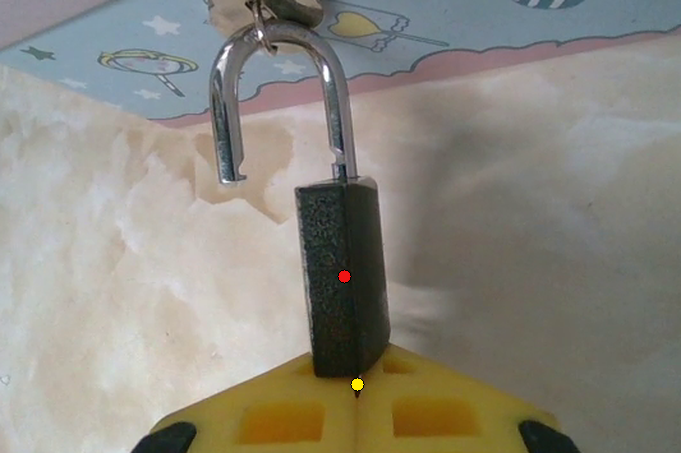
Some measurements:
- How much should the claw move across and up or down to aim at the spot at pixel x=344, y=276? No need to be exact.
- 2 millimetres to the left, then 26 millimetres up
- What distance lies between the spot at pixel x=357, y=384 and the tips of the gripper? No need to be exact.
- approx. 20 millimetres
